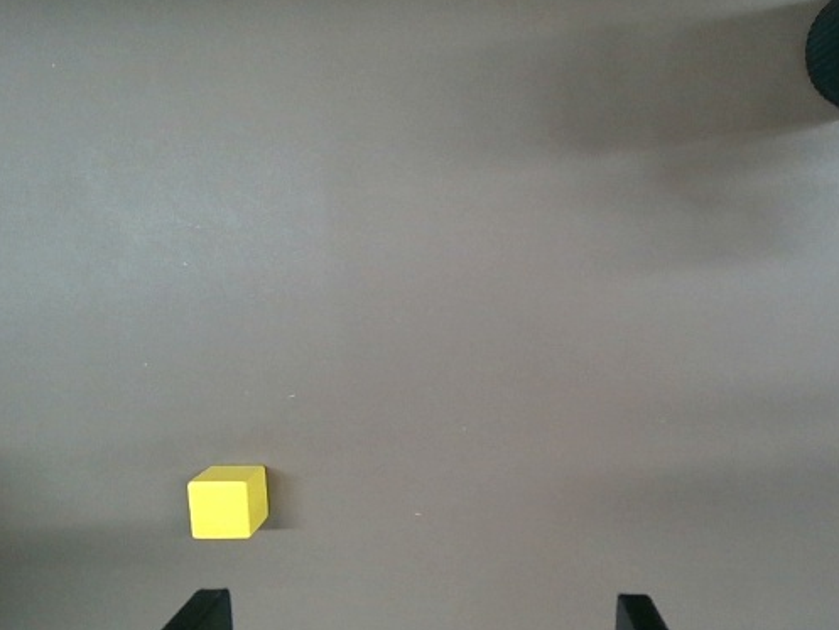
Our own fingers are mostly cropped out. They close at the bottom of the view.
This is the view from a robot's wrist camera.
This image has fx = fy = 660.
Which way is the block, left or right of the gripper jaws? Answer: left
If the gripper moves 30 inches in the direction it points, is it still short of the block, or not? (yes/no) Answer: no
